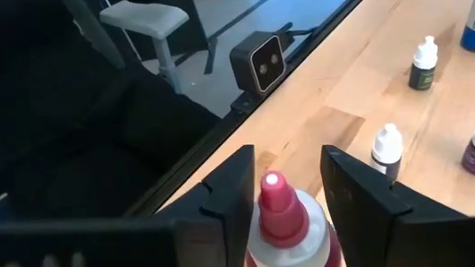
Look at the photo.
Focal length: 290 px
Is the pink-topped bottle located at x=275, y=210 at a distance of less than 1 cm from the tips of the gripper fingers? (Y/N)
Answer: N
